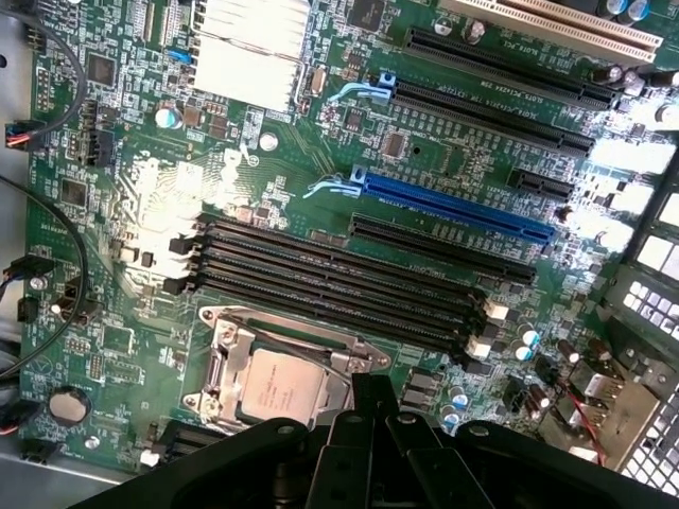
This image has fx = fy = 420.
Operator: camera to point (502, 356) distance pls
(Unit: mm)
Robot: Estimated at 218 mm.
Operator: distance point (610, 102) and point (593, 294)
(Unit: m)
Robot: I get 0.091 m.
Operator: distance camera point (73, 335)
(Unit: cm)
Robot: About 22.2 cm from the camera.
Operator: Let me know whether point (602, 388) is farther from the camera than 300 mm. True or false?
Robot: false
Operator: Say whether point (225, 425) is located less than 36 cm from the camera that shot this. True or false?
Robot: true
